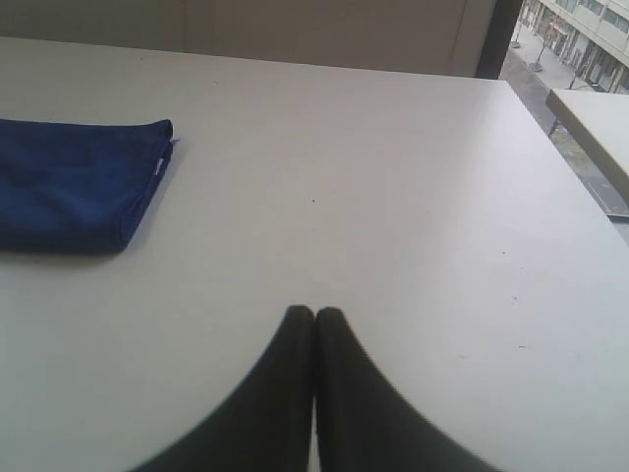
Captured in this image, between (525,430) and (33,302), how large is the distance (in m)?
0.310

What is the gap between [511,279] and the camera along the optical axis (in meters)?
0.370

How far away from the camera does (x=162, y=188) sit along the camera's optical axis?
432 mm

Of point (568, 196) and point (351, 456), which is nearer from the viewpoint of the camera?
point (351, 456)

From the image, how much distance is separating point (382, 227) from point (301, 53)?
0.553 metres

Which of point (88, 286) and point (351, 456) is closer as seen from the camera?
point (351, 456)

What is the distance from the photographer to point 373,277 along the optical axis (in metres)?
0.360

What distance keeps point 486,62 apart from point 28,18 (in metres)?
0.804

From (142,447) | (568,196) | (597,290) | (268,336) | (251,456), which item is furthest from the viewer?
(568,196)

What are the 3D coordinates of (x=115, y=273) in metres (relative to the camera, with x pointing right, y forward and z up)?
(-0.140, 0.344, -0.041)

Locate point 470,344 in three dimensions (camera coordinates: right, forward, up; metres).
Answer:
(0.102, 0.317, -0.084)

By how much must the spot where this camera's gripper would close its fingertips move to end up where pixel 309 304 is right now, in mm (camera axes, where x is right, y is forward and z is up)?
(-2, 215, -30)

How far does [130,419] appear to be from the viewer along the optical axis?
260 millimetres

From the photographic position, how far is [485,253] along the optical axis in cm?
39.4

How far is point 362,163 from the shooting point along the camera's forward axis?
492mm

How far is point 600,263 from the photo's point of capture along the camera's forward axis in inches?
15.52

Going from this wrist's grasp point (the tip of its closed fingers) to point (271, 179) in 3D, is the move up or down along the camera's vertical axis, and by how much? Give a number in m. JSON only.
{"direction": "up", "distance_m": 0.066}

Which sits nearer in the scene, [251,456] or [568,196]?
[251,456]

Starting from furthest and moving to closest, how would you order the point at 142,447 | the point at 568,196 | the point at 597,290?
the point at 568,196, the point at 597,290, the point at 142,447

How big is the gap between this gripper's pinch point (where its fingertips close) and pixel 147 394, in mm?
190

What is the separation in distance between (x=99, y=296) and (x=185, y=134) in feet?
0.765

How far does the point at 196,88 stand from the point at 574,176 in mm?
443

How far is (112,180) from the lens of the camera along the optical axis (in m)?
0.415

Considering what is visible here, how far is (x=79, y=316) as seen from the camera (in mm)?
312

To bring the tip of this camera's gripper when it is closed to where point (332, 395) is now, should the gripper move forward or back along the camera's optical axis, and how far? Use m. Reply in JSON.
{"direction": "back", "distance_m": 0.041}

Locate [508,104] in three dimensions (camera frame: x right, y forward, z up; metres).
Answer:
(0.256, 0.641, 0.145)

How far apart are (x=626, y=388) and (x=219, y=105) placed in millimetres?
473
